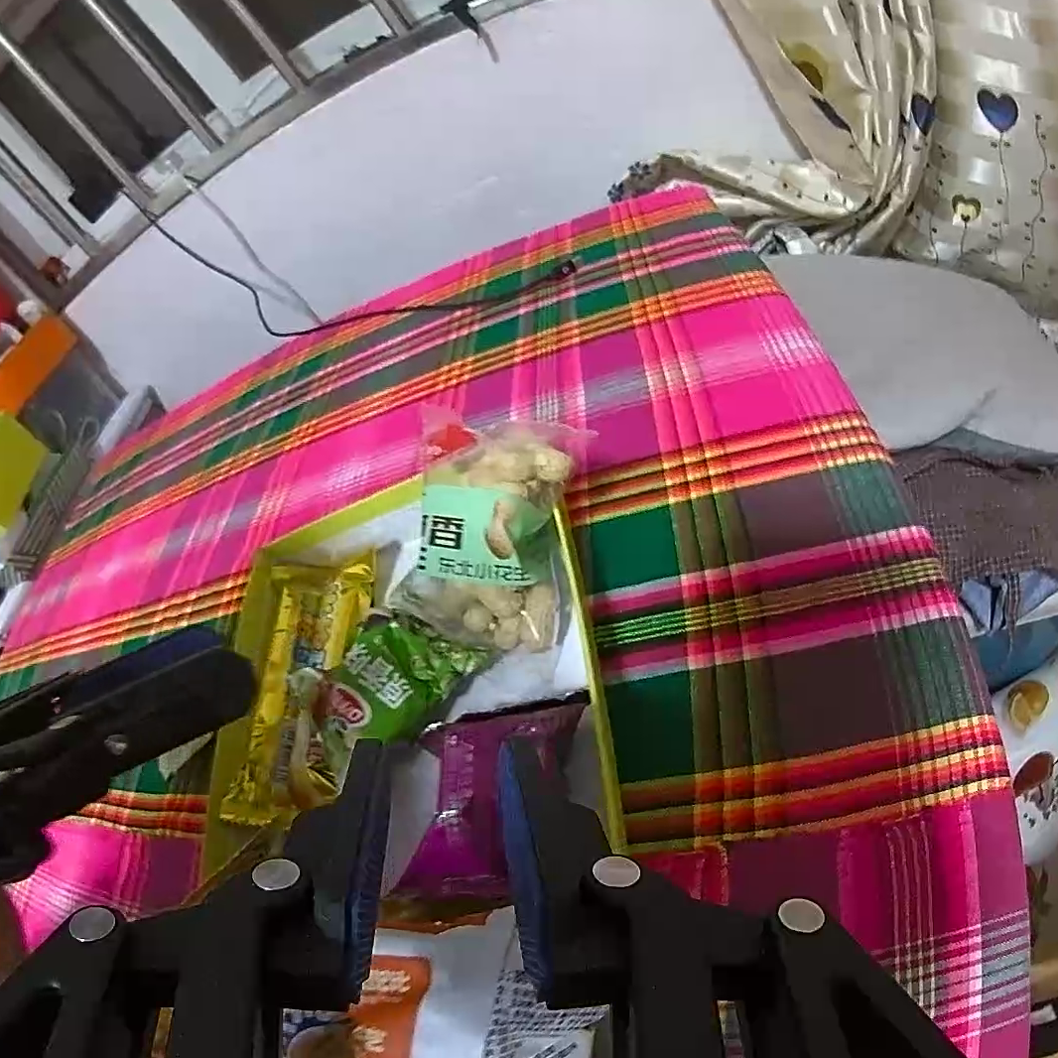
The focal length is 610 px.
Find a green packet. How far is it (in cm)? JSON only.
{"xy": [400, 667], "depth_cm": 20.7}
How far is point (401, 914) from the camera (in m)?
0.16
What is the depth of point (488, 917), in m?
0.13
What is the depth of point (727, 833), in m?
0.16
